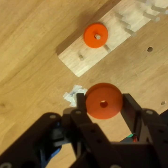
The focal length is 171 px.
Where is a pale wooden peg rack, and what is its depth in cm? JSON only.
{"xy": [93, 56], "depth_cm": 28.0}
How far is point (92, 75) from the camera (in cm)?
31.0
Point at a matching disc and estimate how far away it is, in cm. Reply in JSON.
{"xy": [90, 35], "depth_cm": 25.2}
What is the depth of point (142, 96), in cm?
34.7
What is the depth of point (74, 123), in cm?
11.2
